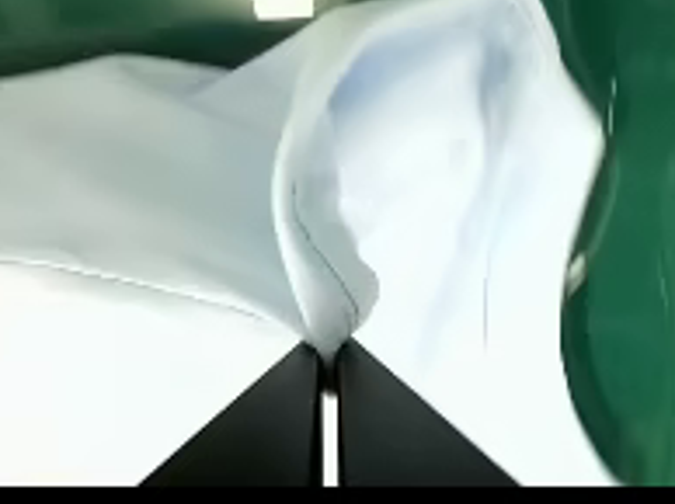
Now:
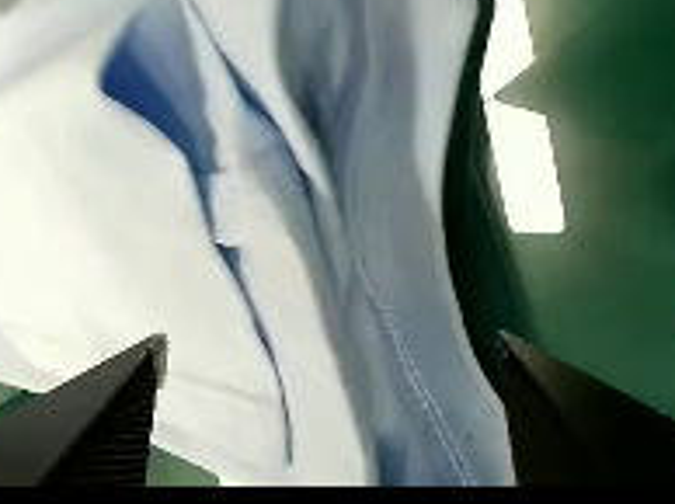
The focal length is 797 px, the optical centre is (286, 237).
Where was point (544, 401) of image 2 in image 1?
on the gripper
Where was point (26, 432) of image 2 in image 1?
on the gripper
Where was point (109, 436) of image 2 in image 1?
on the gripper
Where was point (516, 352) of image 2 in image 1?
on the gripper
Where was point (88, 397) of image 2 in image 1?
on the gripper
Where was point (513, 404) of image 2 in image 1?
on the gripper
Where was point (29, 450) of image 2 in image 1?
on the gripper
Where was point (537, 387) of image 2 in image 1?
on the gripper
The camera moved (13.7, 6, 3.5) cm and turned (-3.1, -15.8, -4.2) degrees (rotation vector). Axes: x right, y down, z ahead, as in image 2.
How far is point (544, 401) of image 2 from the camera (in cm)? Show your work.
Same point in image 1: it moves with the camera, so can't triangulate
Depth: about 13.6 cm
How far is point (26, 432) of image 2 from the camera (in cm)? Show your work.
Same point in image 1: it moves with the camera, so can't triangulate
Depth: about 12.0 cm
